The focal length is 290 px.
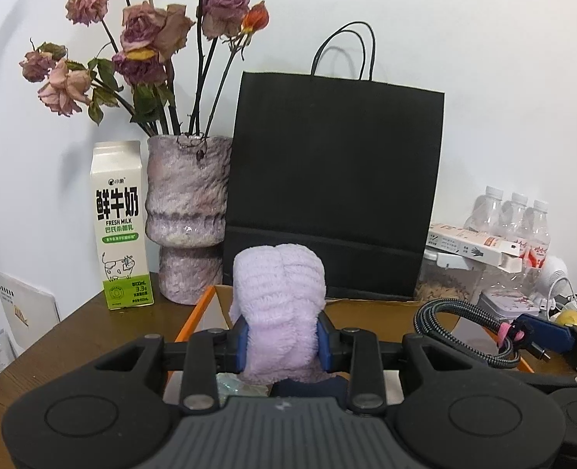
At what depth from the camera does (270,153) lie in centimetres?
33.6

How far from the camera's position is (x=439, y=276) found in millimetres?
360

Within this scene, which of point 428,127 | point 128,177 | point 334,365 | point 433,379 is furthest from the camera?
point 128,177

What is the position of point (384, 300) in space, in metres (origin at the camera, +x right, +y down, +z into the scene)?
(0.125, 0.085, 0.354)

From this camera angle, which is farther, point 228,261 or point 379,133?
point 228,261

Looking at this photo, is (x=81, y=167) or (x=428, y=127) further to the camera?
(x=81, y=167)

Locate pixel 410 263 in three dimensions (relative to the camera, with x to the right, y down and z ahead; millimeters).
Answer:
(154, 36, 340)

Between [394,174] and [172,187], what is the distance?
10.64 inches

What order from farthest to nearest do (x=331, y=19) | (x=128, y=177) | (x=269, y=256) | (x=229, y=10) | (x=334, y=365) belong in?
(x=331, y=19), (x=128, y=177), (x=229, y=10), (x=269, y=256), (x=334, y=365)

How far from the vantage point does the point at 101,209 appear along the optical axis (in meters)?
0.314

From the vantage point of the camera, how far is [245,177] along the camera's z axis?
0.346 m

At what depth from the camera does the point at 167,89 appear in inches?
11.48

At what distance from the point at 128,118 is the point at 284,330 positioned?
0.513m

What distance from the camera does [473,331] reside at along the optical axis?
0.290 meters

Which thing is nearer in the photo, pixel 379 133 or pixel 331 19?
pixel 379 133

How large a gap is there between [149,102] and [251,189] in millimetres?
187

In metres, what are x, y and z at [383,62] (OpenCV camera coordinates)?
(0.151, -0.274, 0.381)

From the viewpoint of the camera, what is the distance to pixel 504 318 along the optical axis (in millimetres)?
321

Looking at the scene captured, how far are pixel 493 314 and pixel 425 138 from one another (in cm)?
27.7

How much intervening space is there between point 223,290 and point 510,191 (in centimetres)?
50.2

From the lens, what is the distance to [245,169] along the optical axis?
34.3 centimetres

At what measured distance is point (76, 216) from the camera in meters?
0.516

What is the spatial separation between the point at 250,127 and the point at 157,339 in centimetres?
29.3
